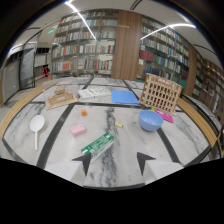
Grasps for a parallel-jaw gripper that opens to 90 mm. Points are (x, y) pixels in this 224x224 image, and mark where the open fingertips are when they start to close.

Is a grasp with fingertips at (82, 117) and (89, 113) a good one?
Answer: No

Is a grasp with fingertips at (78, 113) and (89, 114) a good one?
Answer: Yes

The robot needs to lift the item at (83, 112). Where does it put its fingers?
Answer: [[80, 115], [87, 112]]

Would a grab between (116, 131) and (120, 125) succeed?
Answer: No

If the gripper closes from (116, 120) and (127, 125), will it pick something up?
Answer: No

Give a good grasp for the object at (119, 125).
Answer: [[114, 128], [121, 122]]

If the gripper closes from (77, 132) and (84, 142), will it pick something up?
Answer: No

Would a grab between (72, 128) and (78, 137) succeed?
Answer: Yes

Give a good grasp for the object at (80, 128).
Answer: [[71, 136], [86, 128]]

